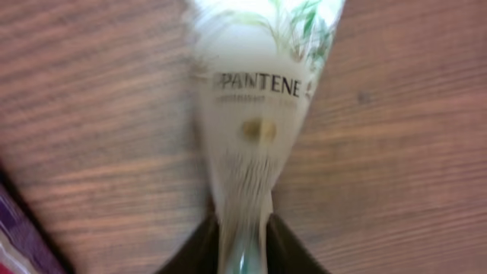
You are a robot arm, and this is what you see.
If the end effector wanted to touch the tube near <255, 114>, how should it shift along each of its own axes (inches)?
0.3 to the right, 1.2 up, 1.8 forward

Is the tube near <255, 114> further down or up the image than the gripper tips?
up

